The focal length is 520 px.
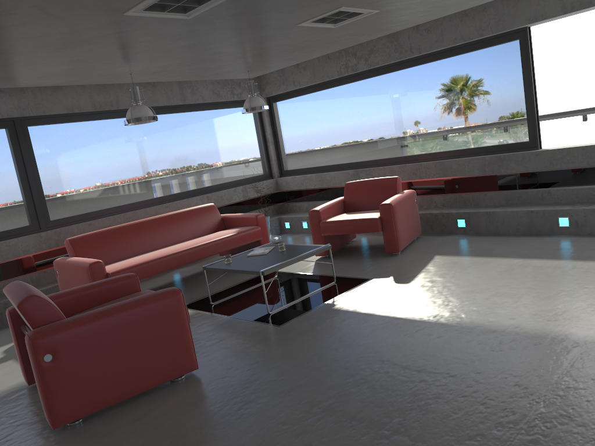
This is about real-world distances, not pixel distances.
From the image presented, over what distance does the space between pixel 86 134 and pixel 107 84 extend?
78 cm

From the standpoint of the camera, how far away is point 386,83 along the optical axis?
7.80 m

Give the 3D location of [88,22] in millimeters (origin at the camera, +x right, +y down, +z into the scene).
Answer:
(-1505, -1438, 3701)

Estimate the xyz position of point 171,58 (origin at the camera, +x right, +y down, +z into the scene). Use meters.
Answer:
(-1.33, -1.74, 5.43)

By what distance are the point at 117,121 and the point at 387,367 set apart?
19.2ft

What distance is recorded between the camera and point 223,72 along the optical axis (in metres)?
6.97

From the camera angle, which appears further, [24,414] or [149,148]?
[149,148]

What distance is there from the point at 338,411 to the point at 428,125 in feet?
17.8

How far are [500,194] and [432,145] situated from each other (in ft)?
4.17

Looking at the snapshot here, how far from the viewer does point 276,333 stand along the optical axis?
438 centimetres

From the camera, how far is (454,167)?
23.5ft

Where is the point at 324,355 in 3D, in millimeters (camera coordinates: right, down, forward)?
(198, 971, 3768)

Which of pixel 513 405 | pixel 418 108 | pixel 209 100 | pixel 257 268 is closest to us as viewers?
pixel 513 405

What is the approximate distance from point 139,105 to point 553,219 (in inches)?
196

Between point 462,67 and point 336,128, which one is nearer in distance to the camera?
point 462,67

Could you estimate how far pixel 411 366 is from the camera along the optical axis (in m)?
3.37

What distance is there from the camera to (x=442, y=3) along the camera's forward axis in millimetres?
5031

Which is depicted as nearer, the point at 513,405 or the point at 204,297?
the point at 513,405

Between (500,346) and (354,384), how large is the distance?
103 centimetres

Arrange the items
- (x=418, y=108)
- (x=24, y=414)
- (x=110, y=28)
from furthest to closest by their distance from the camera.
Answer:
1. (x=418, y=108)
2. (x=110, y=28)
3. (x=24, y=414)

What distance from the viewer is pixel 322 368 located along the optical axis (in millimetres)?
3566

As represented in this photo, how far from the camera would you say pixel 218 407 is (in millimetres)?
3256

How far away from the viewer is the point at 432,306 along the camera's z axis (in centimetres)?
438
